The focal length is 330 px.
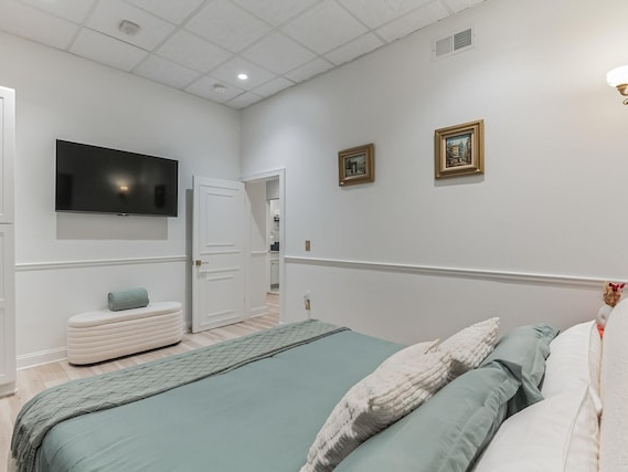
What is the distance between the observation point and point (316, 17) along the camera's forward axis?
2.75m

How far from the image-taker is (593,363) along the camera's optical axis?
1.18m

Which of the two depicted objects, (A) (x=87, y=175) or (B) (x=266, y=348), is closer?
(B) (x=266, y=348)

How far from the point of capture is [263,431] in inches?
43.9

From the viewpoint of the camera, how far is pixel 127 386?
138cm

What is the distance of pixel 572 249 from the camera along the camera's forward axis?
2.26m

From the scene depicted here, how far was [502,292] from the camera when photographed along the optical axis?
2.53 meters

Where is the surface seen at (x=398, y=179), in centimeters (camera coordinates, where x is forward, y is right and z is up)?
(310, 79, 53)

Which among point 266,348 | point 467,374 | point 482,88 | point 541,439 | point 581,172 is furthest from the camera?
point 482,88

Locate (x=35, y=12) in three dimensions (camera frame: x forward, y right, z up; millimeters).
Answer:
(2649, -2301, 1842)

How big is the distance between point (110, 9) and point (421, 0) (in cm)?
248

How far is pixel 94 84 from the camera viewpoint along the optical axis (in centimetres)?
342

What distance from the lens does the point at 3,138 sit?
8.15 ft

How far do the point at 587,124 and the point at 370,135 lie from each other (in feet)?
5.52

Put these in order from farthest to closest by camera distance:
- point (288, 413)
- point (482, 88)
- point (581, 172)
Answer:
point (482, 88)
point (581, 172)
point (288, 413)

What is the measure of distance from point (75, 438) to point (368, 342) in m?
1.47

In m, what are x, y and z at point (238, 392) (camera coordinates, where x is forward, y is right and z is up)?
(1.37, -0.32, -0.66)

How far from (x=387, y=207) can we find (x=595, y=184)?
1503 mm

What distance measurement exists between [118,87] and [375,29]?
111 inches

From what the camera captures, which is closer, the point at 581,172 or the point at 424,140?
the point at 581,172

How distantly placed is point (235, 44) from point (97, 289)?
2.88 metres

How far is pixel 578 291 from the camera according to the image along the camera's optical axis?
2.24 metres

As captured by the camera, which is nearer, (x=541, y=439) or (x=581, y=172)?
(x=541, y=439)
